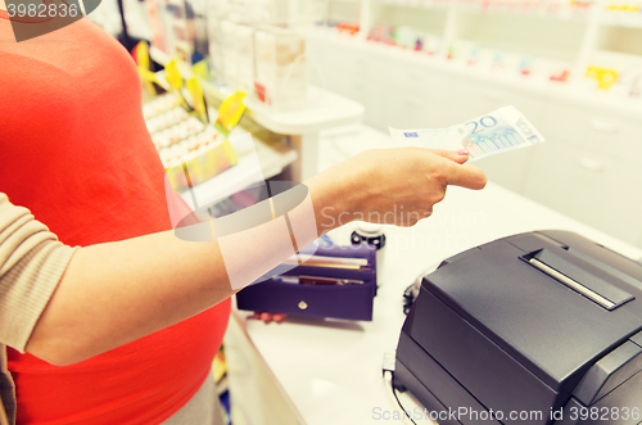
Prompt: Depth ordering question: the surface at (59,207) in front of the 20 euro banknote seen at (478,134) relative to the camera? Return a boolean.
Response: True

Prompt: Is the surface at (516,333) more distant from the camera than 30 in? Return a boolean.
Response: False

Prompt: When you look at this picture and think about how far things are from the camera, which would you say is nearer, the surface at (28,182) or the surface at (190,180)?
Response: The surface at (28,182).

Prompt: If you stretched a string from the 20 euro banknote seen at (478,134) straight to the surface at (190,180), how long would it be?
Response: 14.4 in.

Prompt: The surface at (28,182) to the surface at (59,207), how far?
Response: 1.1 in.

